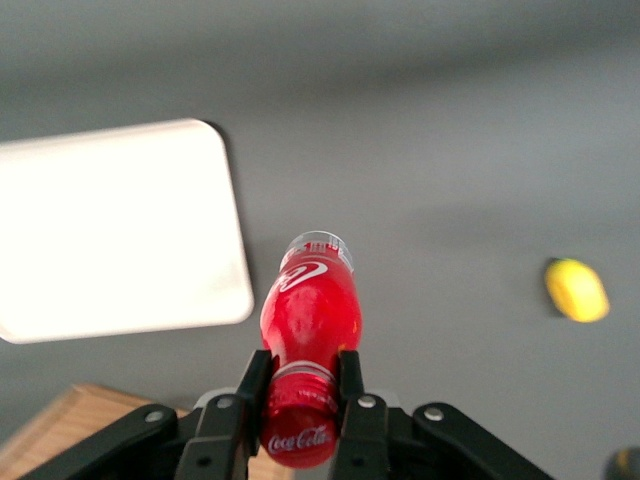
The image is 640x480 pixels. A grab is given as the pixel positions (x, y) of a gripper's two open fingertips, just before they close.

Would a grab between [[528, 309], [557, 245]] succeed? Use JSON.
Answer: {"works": false, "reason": "slips"}

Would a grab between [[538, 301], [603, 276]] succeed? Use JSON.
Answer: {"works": true}

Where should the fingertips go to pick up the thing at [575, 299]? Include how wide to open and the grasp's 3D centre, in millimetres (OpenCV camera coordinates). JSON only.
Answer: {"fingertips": [[540, 296], [600, 280]], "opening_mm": 76, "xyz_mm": [313, 61, 486]}

